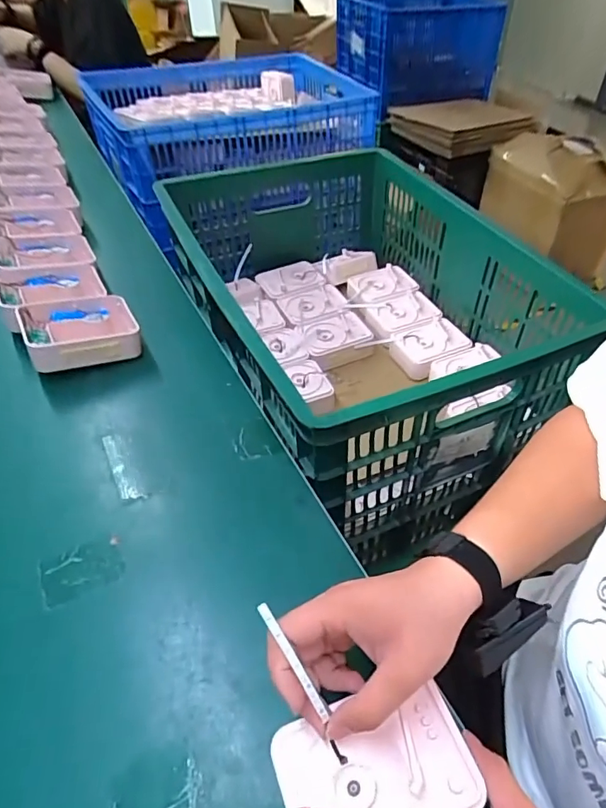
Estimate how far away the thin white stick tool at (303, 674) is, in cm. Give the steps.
Edges: (263, 603), (346, 758)
Physical size across the line of sight ~ 11.8 cm
Apparent size = sqrt((346 - 263)**2 + (758 - 603)**2) = 176 px
Focal length ~ 500 px
Distance = focal length * physical size / apparent size = 500 * 11.8 / 176 = 33.5 cm
